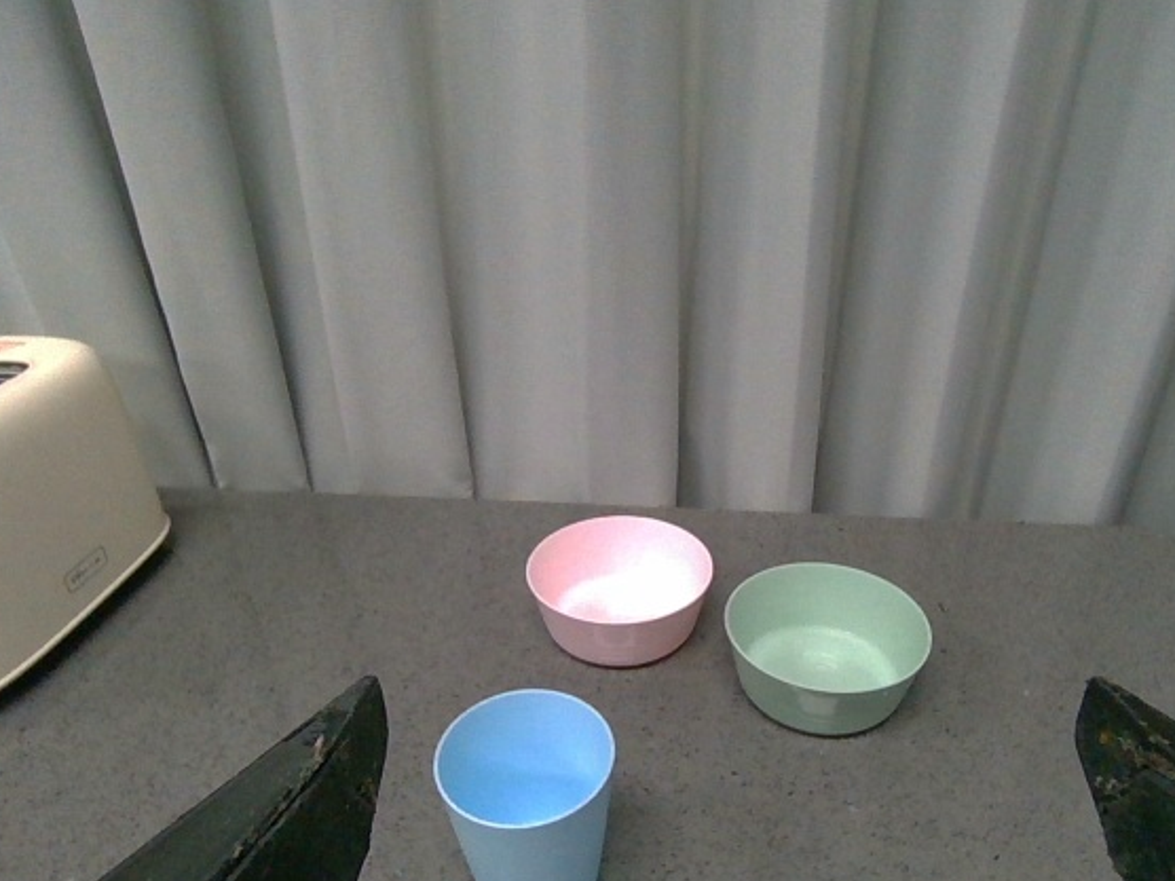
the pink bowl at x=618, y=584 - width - 0.114 m
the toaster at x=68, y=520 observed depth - 0.534 m
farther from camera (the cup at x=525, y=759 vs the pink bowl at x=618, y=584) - The pink bowl
